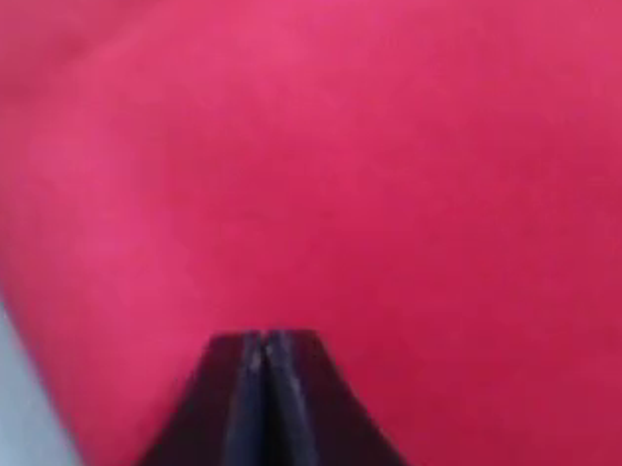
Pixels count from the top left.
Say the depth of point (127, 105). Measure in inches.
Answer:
5.9 inches
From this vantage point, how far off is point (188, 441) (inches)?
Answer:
3.6 inches
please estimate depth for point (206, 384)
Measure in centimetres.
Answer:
10.2 centimetres
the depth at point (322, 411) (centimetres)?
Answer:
9.7 centimetres
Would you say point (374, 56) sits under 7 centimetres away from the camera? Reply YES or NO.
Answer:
NO
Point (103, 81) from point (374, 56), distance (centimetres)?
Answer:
4.3 centimetres
